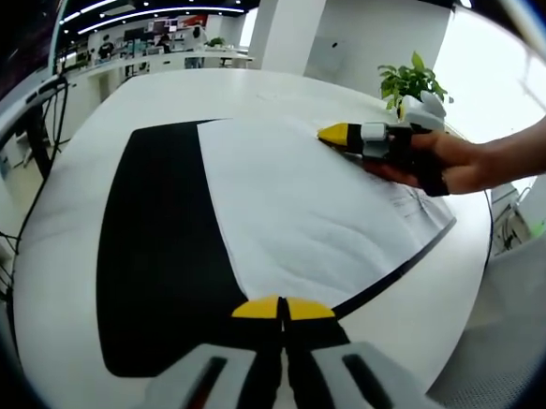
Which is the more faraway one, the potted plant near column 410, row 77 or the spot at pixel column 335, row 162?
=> The potted plant near column 410, row 77
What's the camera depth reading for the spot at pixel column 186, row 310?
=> 105 mm
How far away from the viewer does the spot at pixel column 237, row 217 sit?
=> 165 mm
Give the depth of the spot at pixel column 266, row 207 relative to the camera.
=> 178 mm
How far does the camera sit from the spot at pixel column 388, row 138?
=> 200 mm
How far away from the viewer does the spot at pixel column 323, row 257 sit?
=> 149 mm
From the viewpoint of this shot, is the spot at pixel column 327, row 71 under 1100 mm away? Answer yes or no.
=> No
